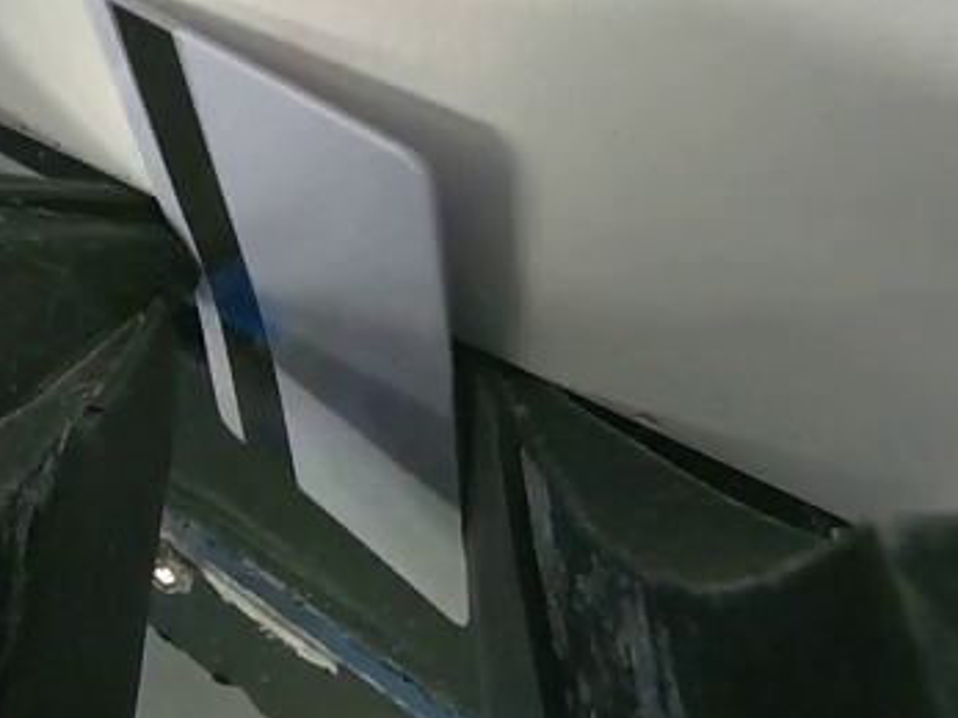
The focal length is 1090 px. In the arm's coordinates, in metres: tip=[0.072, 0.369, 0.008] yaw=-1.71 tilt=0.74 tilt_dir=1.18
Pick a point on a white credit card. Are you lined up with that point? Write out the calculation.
White credit card: pixel (302, 211)
Where the gripper would land, going straight down: (311, 345)
Offset right in the image ≈ 0.004 m
Offset up in the image ≈ 0.030 m
Image right, in the arm's axes = (cos(yaw), sin(yaw)) = (cos(-1.71), sin(-1.71)) = (-0.139, -0.990)
Image up, in the arm's axes = (-sin(yaw), cos(yaw)) = (0.990, -0.139)
Move = offset right × image right + offset up × image up = 0.004 × (-0.139, -0.990) + 0.030 × (0.990, -0.139) = (0.029, -0.008) m
New position = tip + move = (0.072, 0.369) + (0.029, -0.008) = (0.101, 0.361) m
Length of the move = √(0.029² + (-0.008)²) = 0.030 m
Lined up (within 0.02 m)? 0.030 ≥ 0.02, so no
